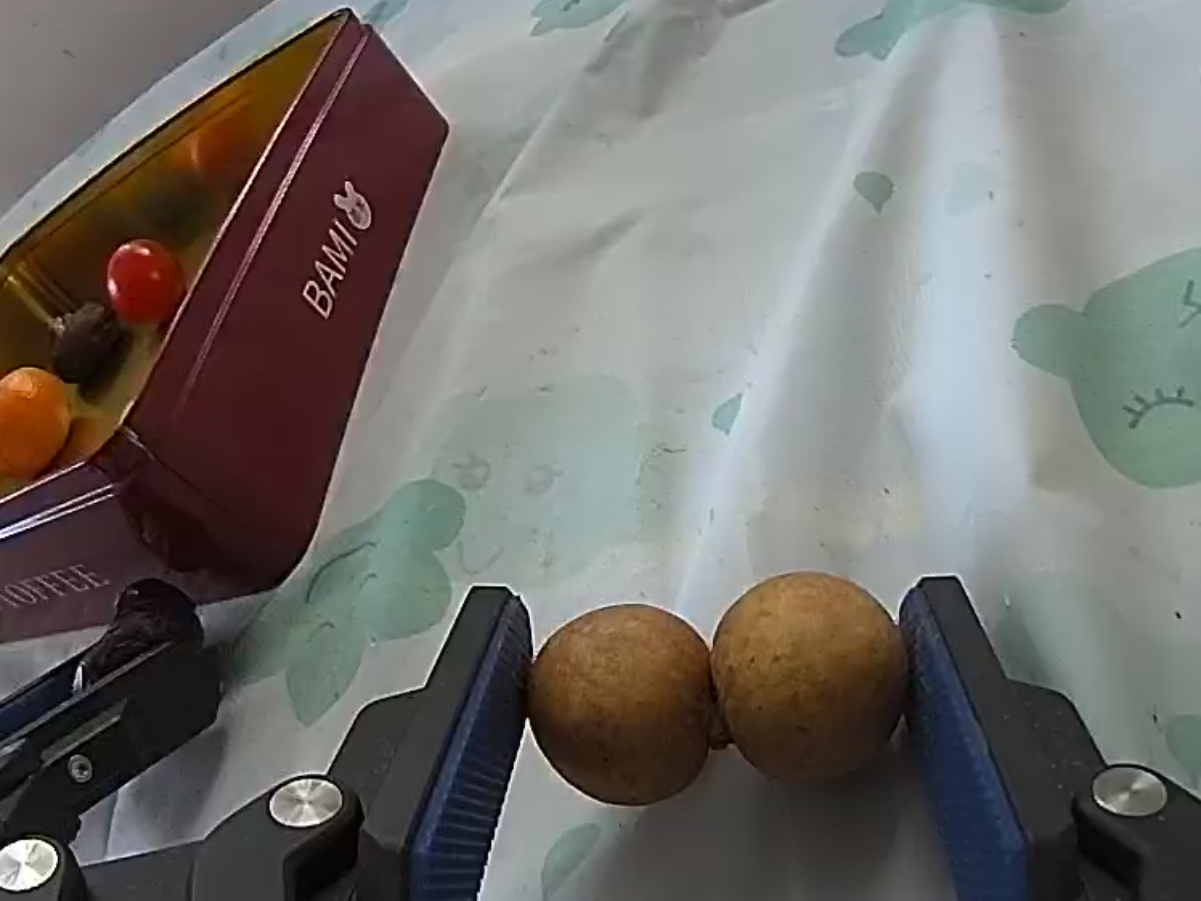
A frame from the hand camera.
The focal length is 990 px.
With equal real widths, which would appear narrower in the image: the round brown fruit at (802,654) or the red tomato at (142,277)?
the red tomato

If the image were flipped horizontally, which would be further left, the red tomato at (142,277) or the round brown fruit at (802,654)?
the round brown fruit

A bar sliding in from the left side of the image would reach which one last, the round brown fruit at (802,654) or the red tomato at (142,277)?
the round brown fruit

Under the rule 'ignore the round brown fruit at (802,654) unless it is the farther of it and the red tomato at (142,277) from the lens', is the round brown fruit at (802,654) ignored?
yes

